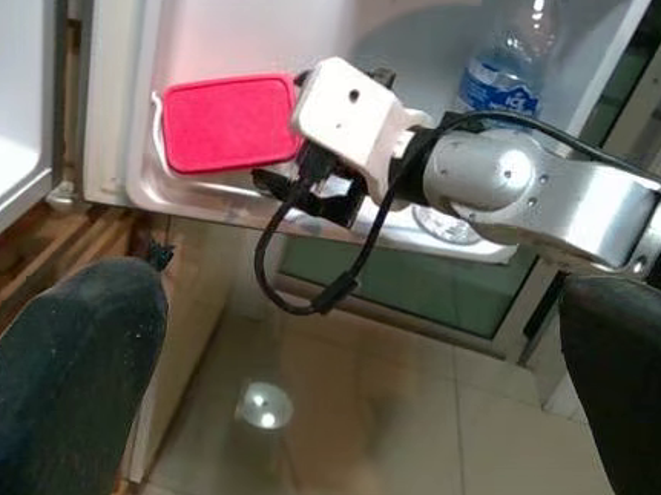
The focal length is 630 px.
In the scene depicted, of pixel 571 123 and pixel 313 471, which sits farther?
pixel 313 471

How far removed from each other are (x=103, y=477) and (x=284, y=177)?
32.4cm

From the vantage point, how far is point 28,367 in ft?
0.204

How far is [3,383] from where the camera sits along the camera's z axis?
0.060 meters

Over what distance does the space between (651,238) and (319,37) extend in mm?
238

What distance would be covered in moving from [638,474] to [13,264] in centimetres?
45.7

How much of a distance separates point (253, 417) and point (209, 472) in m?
0.129

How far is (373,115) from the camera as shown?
34.4 centimetres

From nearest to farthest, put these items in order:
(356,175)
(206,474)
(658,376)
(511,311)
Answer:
(658,376) < (356,175) < (206,474) < (511,311)

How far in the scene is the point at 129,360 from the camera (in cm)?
8.3

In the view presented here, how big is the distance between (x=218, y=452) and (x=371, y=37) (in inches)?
30.69

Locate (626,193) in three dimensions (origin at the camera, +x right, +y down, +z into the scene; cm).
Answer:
(13.6, -2.4, 28.9)

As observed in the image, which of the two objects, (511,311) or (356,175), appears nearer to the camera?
(356,175)

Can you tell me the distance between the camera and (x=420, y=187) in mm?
362

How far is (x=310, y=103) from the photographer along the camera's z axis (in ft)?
1.083

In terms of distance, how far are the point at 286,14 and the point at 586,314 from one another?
357 mm

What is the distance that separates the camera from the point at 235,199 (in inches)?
16.87

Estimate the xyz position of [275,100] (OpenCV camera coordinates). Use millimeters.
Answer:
(-35, -92, 389)

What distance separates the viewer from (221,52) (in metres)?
0.419

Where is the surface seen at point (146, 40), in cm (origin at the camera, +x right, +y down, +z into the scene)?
(-11.9, -13.3, 39.0)

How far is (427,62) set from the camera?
41.7cm

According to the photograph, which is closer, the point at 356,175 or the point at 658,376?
the point at 658,376

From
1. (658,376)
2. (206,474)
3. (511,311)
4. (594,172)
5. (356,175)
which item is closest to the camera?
(658,376)
